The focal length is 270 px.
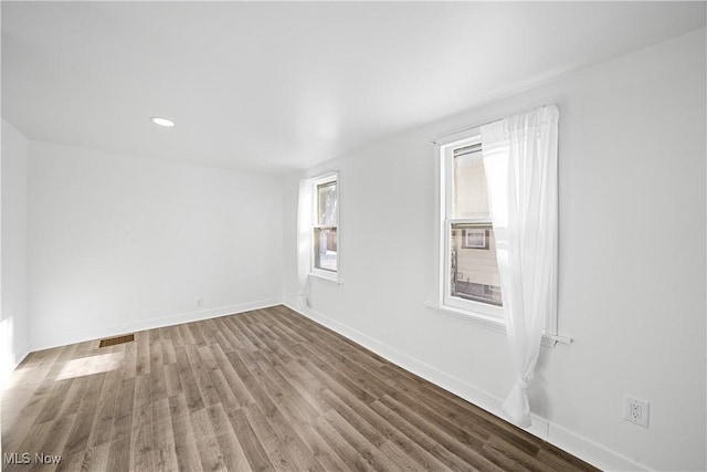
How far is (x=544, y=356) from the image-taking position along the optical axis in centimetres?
183

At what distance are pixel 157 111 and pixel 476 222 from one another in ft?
9.19

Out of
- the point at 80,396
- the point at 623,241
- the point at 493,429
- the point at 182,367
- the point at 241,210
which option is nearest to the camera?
the point at 623,241

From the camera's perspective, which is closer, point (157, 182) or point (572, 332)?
point (572, 332)

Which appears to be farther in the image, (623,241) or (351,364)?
(351,364)

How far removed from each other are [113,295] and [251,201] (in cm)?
224

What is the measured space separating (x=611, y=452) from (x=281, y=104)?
10.2 ft

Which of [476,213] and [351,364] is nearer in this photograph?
[476,213]

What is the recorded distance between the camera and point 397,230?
9.33 ft

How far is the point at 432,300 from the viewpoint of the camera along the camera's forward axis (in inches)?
98.9

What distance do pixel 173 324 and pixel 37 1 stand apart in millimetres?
3817

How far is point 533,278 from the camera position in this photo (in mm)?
1782

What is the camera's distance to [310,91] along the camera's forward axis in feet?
6.34

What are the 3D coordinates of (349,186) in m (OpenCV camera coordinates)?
(-0.05, -0.63, 3.48)

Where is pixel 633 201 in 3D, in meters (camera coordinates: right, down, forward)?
(1.54, -0.19, 1.51)

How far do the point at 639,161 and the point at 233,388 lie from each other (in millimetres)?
3252

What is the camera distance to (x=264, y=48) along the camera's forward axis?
1.47m

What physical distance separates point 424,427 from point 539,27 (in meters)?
2.46

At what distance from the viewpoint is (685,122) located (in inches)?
53.6

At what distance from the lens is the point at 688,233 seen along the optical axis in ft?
4.44

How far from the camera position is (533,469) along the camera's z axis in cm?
158

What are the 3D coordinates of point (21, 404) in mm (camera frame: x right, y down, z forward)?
(-2598, 1314, 2145)

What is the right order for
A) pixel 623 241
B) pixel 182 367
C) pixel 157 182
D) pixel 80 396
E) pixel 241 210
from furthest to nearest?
pixel 241 210, pixel 157 182, pixel 182 367, pixel 80 396, pixel 623 241
